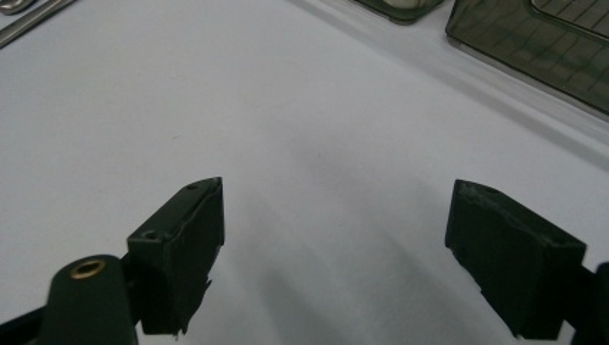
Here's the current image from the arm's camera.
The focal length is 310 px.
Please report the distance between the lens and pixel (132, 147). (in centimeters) Roughly 15.2 cm.
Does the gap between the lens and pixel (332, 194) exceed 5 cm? yes
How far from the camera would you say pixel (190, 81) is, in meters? Looks like 0.177 m.
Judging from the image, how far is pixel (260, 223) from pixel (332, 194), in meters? Just about 0.032 m.
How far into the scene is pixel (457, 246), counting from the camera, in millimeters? I'd say 99 mm.
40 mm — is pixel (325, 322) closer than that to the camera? no
